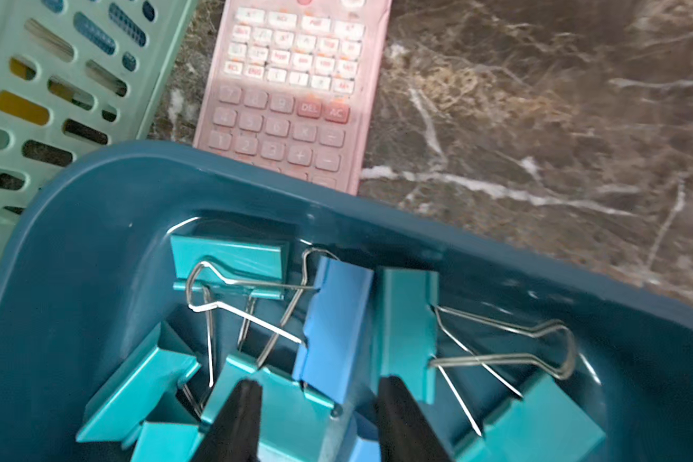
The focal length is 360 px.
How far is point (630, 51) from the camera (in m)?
0.167
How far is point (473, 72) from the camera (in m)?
0.174
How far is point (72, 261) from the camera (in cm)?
13.8
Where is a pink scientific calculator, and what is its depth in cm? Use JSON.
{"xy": [284, 116], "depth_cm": 16.6}
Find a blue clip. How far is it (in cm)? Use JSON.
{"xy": [324, 365], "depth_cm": 15.2}
